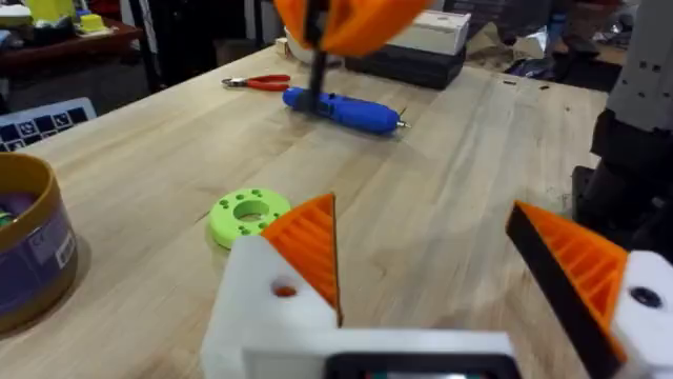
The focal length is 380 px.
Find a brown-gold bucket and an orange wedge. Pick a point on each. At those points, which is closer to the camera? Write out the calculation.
Brown-gold bucket: pixel (26, 253), depth ≈ 28.4 cm
Orange wedge: pixel (310, 247), depth ≈ 16.0 cm
Depths: 16.0 < 28.4
Closer to the camera: orange wedge
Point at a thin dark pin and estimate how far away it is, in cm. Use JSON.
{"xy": [317, 67], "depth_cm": 11.4}
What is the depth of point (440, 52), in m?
0.783
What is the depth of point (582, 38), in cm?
135.7
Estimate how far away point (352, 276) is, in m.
0.371
